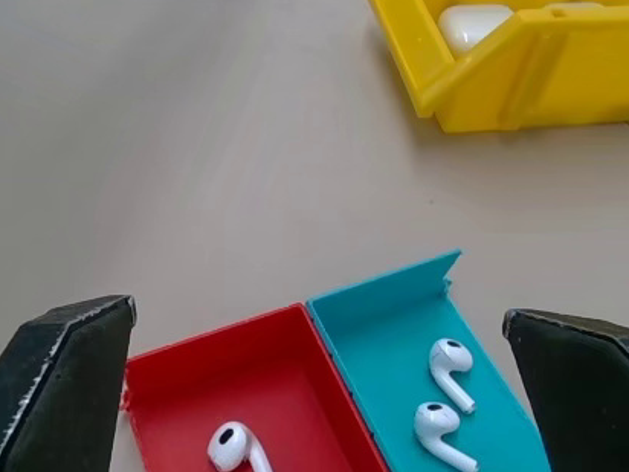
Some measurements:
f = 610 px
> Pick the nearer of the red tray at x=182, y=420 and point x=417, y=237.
red tray at x=182, y=420
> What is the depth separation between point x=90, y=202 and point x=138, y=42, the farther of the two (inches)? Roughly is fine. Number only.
3
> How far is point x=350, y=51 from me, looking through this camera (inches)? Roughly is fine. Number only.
15
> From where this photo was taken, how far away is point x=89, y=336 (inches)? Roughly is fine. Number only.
3
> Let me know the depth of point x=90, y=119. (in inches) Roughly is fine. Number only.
13
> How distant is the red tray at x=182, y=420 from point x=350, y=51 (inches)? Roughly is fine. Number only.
10
